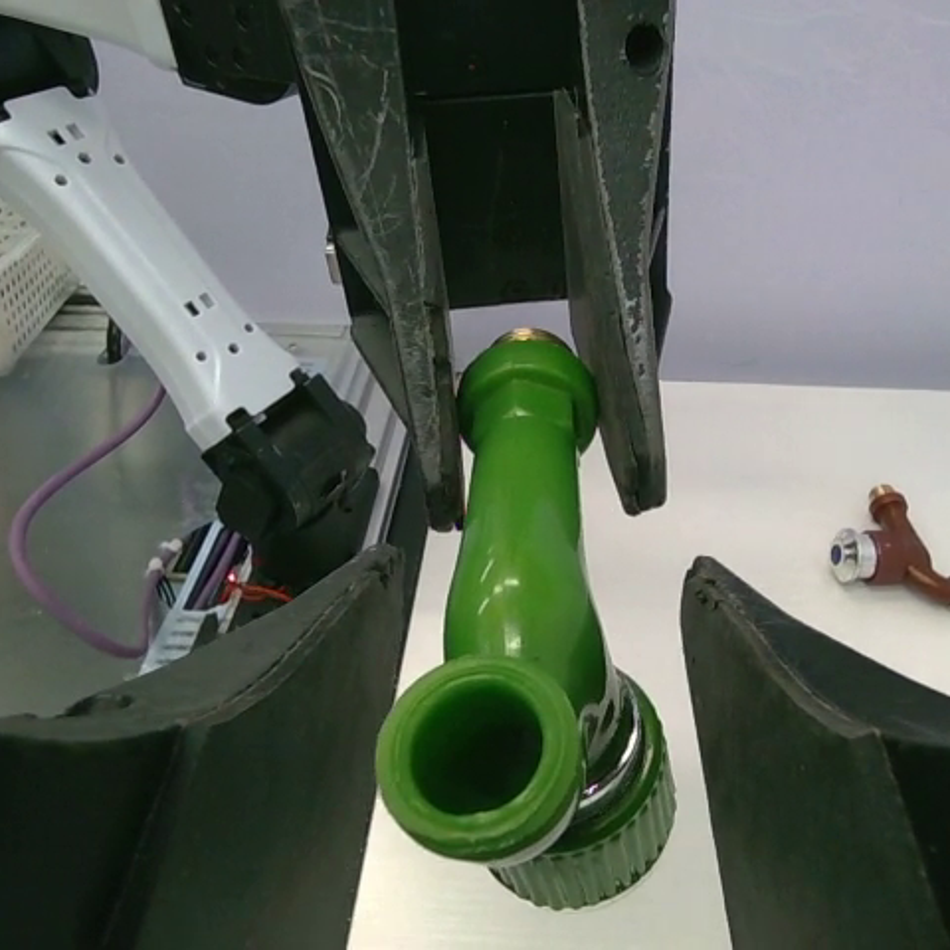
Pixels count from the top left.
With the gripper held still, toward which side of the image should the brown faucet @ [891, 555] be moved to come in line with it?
Left.
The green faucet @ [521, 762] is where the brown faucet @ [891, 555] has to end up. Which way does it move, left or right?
Left.
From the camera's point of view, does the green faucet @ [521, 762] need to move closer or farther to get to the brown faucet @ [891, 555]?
Farther.
